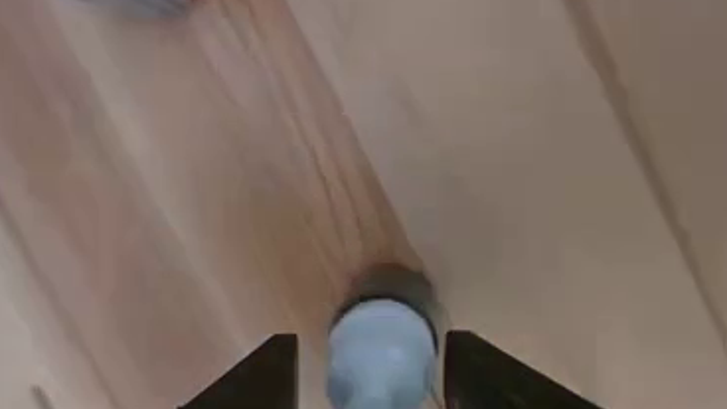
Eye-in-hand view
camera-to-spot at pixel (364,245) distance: 5.2 inches
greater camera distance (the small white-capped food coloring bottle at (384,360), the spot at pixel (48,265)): the spot at pixel (48,265)
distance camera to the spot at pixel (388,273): 5.1 inches
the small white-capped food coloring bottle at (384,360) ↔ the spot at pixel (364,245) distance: 1.4 inches
